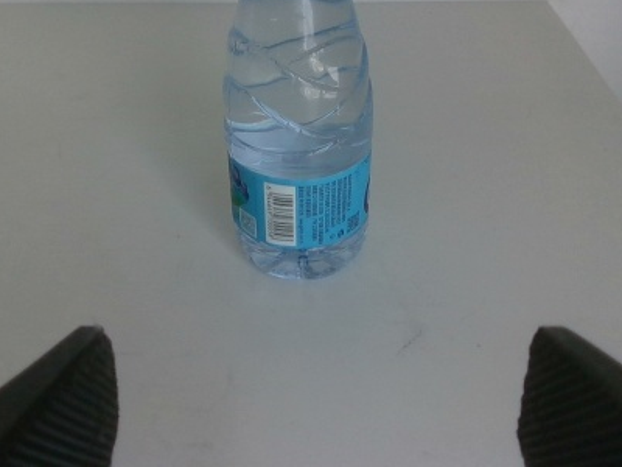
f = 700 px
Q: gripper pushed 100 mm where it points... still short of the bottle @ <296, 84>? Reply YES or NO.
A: YES.
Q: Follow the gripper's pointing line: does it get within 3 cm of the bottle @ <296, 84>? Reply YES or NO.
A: YES.
